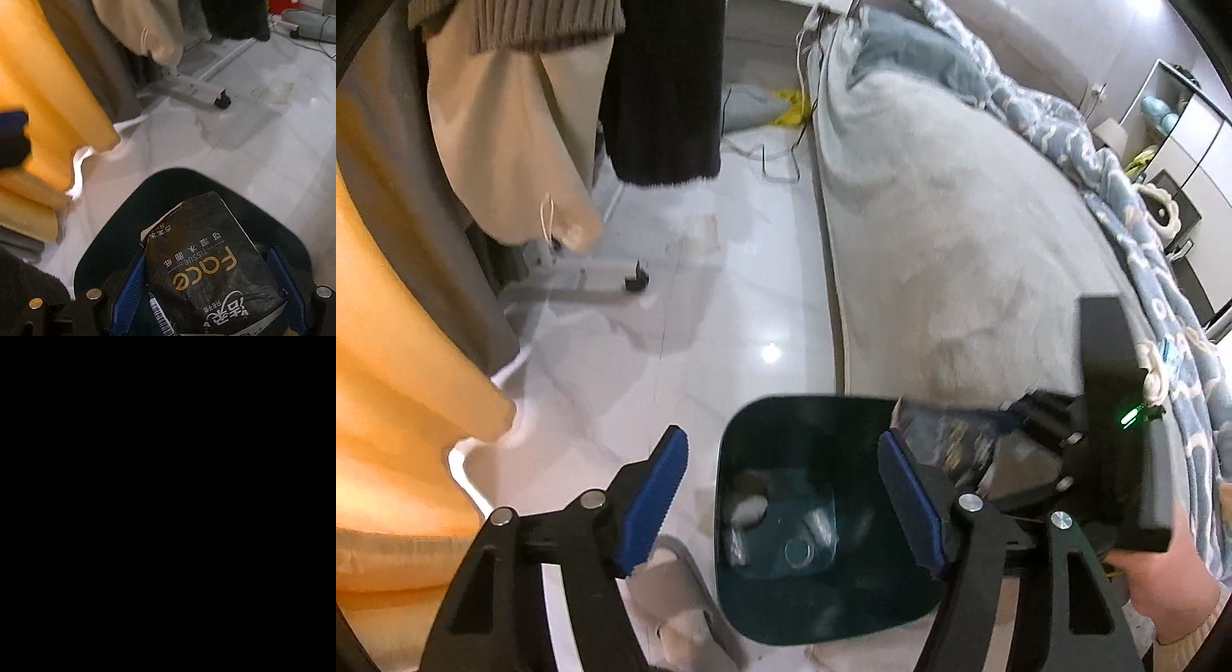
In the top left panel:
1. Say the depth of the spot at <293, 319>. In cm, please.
Approx. 5.6 cm.
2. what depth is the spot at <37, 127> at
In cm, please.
Approx. 51.8 cm.
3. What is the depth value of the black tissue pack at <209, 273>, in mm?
Approx. 82 mm.
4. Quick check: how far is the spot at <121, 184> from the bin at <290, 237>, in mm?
Approx. 508 mm.
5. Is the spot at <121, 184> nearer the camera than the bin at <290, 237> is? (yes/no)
No.
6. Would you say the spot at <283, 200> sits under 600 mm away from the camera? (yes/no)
Yes.
